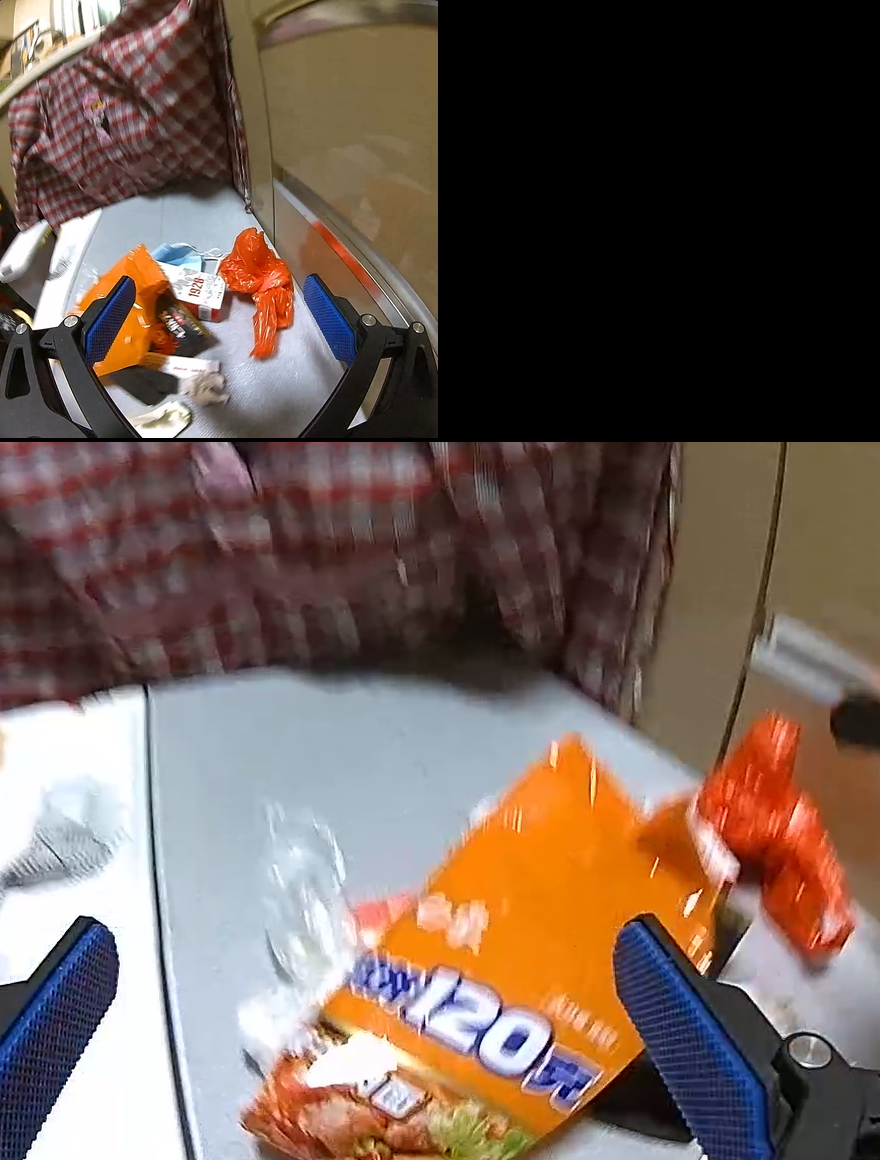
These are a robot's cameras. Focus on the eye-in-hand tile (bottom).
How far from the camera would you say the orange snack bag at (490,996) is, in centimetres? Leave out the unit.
20.8
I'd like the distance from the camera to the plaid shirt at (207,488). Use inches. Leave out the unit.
18.2
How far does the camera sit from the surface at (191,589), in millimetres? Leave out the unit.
501
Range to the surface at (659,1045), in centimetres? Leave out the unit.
9.7
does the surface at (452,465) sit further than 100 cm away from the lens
no
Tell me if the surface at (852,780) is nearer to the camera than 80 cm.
yes
